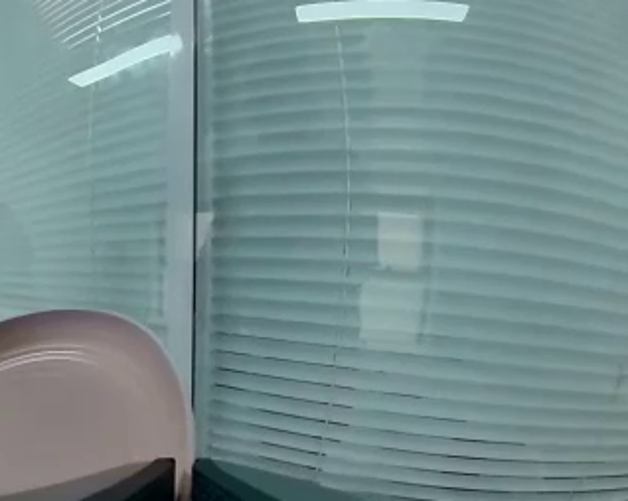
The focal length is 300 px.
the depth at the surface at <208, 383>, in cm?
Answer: 31.2 centimetres
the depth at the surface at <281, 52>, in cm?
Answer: 31.2 centimetres
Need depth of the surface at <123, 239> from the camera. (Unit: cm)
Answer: 31.7 centimetres
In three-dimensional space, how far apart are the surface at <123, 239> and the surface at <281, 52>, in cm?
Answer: 28.0 centimetres
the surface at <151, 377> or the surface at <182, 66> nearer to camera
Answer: the surface at <151, 377>
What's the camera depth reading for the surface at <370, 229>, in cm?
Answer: 30.6 centimetres
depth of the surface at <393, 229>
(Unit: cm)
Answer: 30.4 centimetres
